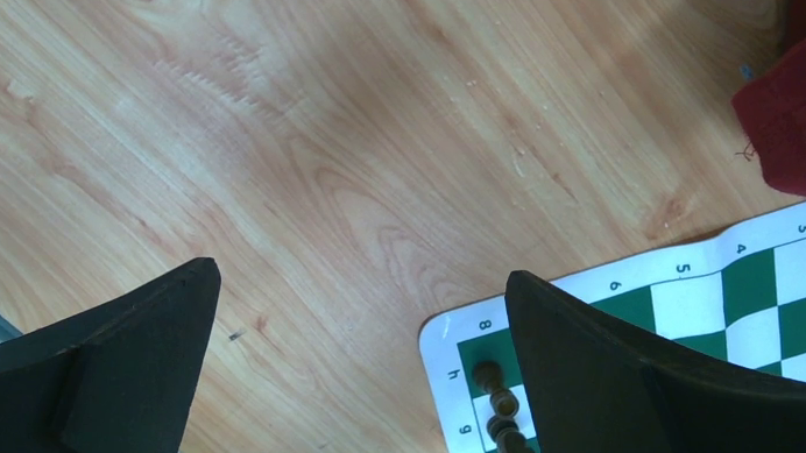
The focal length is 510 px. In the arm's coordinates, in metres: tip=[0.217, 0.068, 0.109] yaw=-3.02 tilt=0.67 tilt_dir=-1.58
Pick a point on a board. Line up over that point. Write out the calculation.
Board: pixel (739, 295)
Spot straight below the gripper: (340, 208)
Error right in the picture ≈ 0.224 m
Error up in the picture ≈ -0.048 m
Picture right, in the arm's axes = (cos(yaw), sin(yaw)) = (cos(-3.02), sin(-3.02)) = (-0.993, -0.121)
Picture up, in the arm's axes = (-sin(yaw), cos(yaw)) = (0.121, -0.993)
Move = error right × picture right + error up × picture up = 0.224 × (-0.993, -0.121) + (-0.048) × (0.121, -0.993) = (-0.228, 0.021) m
New position = tip + move = (0.217, 0.068) + (-0.228, 0.021) = (-0.011, 0.089) m
Length of the move = √((-0.228)² + 0.021²) = 0.229 m
Lined up before moving (within 0.02 m)? 0.229 ≥ 0.02, so no
